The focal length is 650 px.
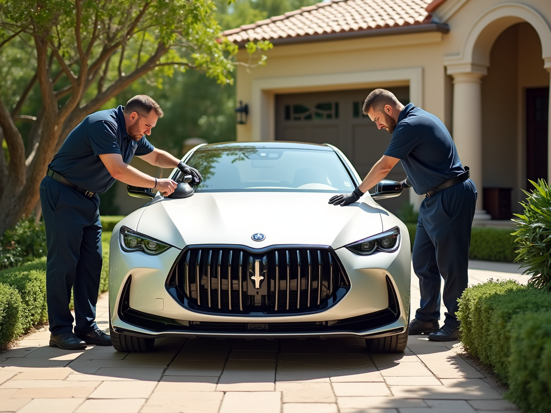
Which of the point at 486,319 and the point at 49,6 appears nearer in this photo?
the point at 486,319

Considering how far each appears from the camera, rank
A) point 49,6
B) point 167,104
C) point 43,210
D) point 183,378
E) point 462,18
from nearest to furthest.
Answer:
1. point 183,378
2. point 43,210
3. point 49,6
4. point 462,18
5. point 167,104

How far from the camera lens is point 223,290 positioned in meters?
4.03

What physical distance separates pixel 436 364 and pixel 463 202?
128 centimetres

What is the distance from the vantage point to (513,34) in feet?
44.9

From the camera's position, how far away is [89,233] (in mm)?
5049

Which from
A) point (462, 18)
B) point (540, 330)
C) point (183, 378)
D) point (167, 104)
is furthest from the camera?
point (167, 104)

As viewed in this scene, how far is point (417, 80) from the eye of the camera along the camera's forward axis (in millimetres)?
12559

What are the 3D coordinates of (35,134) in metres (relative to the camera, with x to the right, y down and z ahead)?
(-3.96, -1.19, 10.80)

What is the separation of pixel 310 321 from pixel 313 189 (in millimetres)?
1376

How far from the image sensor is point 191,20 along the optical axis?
8.43 meters

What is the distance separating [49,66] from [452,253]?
7524 millimetres

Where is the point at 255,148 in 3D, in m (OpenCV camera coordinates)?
(-0.18, -0.50, 5.66)

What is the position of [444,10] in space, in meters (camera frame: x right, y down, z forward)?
(3.19, -3.70, 12.29)

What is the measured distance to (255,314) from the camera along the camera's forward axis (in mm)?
4007

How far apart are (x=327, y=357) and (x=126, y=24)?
20.4 ft

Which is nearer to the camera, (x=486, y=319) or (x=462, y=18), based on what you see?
(x=486, y=319)

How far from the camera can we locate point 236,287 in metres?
4.03

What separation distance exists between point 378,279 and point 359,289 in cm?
15

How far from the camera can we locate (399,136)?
489 centimetres

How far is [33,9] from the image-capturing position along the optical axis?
749cm

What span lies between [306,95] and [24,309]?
32.5 feet

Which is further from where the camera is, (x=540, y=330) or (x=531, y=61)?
(x=531, y=61)
